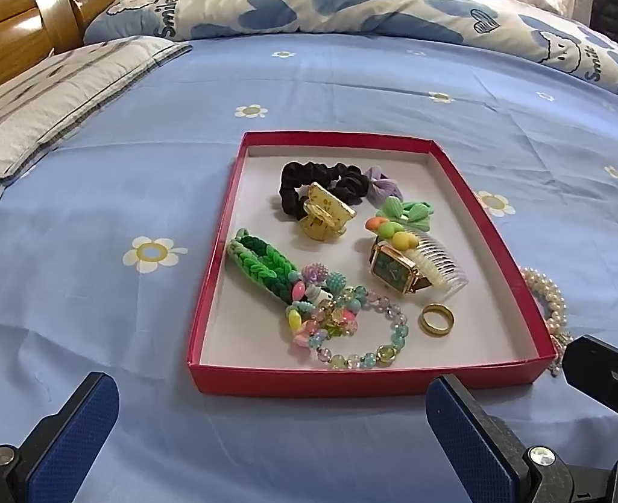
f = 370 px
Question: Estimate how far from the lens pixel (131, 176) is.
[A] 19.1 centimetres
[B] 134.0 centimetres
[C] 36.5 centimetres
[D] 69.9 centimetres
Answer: [C] 36.5 centimetres

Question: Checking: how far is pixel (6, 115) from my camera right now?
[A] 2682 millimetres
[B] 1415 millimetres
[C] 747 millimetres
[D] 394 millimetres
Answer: [D] 394 millimetres

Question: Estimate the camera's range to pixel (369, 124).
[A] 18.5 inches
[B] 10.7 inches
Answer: [A] 18.5 inches

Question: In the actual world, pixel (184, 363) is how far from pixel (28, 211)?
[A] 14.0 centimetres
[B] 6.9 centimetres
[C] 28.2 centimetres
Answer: [C] 28.2 centimetres

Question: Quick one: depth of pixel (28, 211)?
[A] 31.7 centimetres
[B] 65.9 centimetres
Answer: [A] 31.7 centimetres

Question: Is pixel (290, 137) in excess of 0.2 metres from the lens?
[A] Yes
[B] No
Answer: [A] Yes

